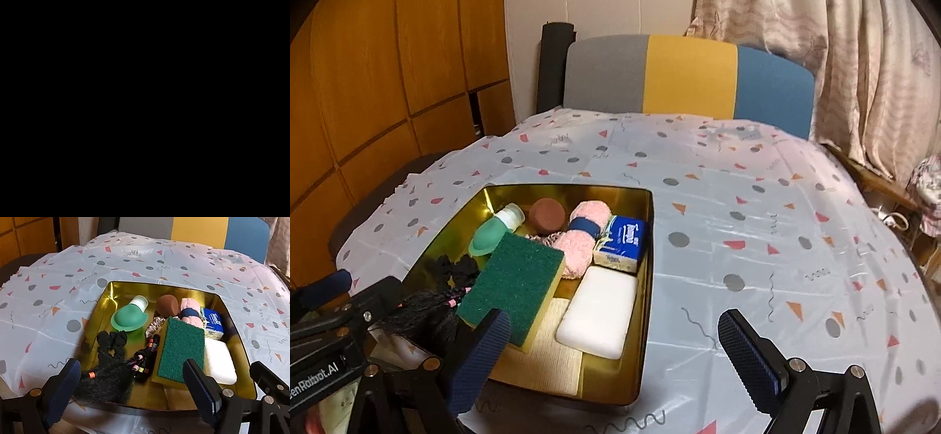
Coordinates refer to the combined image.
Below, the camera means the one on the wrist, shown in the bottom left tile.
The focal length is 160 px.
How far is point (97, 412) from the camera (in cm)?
20.0
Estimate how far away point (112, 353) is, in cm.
26.4
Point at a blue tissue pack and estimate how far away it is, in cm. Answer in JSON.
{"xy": [213, 320], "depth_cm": 31.3}
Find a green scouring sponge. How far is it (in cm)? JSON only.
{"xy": [180, 346], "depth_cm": 21.9}
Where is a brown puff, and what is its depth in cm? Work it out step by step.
Location: (167, 305)
Edge pixels: (155, 307), (178, 304)
Span in the image = √((178 - 155)² + (307 - 304)²) = 23 px
True span ≈ 4.8 cm
Depth = focal length × true span / span in the image = 160 × 4.8 / 23 = 33.4 cm
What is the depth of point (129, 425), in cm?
19.2
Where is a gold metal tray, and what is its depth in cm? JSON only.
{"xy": [233, 332], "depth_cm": 27.2}
